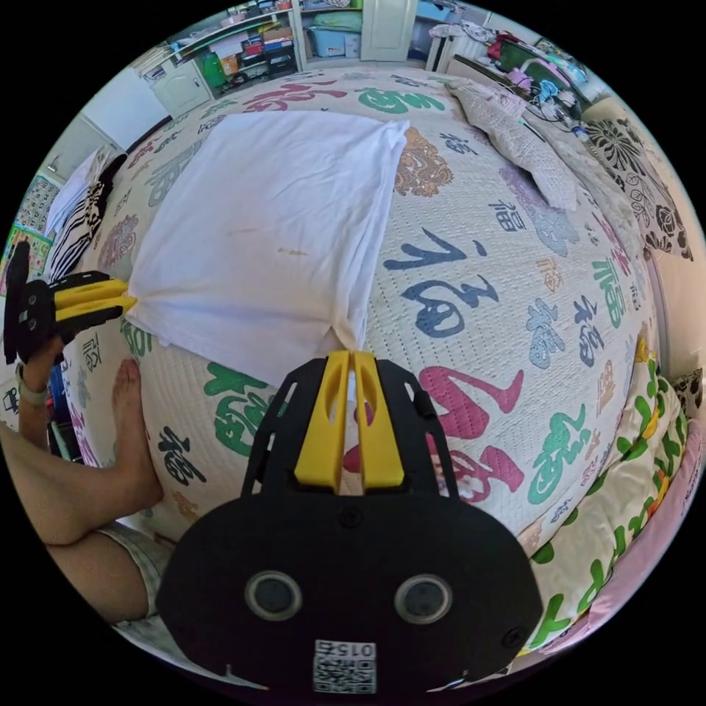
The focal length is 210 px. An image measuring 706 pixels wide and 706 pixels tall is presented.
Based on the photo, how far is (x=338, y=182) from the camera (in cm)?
16.7

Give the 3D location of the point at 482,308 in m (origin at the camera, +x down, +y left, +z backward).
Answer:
(-0.046, -0.119, -0.168)

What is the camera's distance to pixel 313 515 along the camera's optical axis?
0.146 feet

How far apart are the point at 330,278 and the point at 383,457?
14.3 centimetres

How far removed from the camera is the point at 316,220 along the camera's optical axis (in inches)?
6.49

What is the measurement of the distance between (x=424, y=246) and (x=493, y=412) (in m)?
0.17

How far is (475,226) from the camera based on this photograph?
172 mm

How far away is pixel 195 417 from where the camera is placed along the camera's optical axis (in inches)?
6.40

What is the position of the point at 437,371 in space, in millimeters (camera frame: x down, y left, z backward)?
(12, -71, -166)

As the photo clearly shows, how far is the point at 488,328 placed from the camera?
0.17m

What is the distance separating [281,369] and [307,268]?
8.7 cm

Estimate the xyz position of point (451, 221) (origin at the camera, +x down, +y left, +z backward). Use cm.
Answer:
(-13.8, -10.0, -17.1)

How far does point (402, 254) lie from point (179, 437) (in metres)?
0.29

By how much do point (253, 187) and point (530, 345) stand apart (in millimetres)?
346

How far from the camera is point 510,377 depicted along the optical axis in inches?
6.69

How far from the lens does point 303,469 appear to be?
0.197ft

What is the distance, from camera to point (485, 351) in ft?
0.55

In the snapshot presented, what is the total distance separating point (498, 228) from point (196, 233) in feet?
1.10
